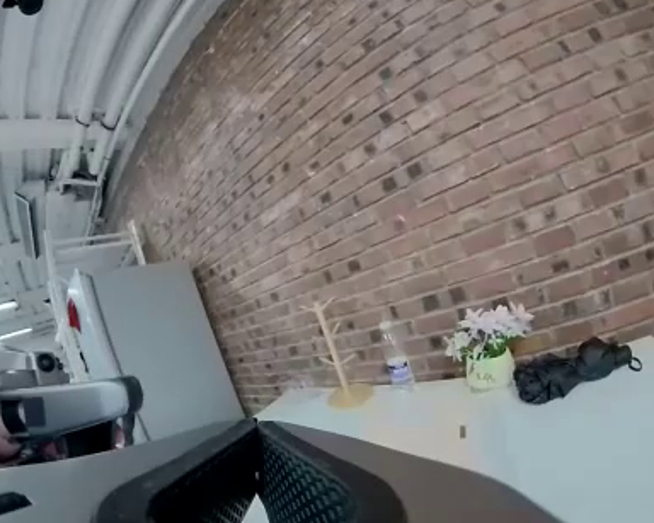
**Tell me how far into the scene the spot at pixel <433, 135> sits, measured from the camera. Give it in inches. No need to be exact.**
27

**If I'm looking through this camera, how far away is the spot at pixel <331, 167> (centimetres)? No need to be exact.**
84

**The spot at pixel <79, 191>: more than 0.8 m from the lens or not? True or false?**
True.

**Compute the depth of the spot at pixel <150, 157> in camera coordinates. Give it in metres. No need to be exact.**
1.37

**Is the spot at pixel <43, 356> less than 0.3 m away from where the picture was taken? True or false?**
True.

